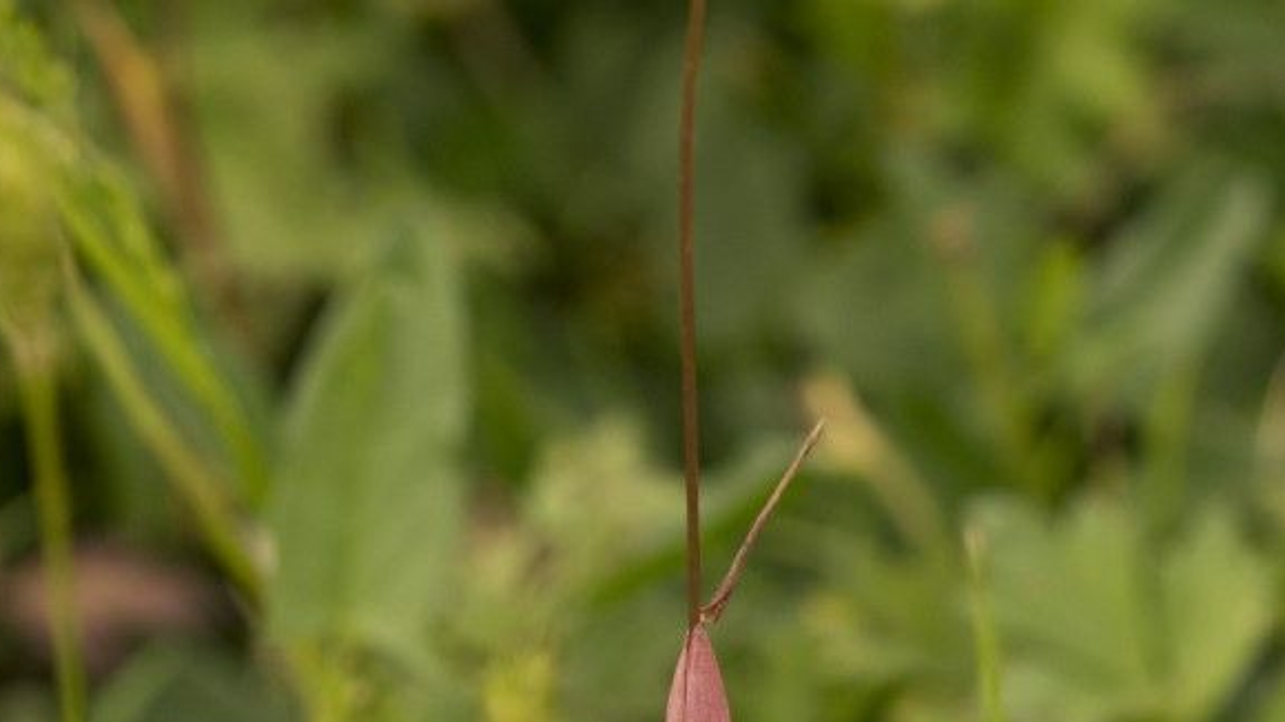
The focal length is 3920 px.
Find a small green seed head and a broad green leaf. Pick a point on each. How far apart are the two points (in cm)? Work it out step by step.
Small green seed head: pixel (9, 238), depth ≈ 37.6 cm
Broad green leaf: pixel (373, 461), depth ≈ 44.0 cm
Gap in the image plane ≈ 3.4 cm
Depth gap = 44.0 - 37.6 = 6.4 cm
Distance = √(gap in the image plane² + depth gap²) = √(3.4² + 6.4²) = 7.2 cm
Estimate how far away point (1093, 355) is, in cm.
55.2
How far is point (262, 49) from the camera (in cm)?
65.0
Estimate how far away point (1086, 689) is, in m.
0.476
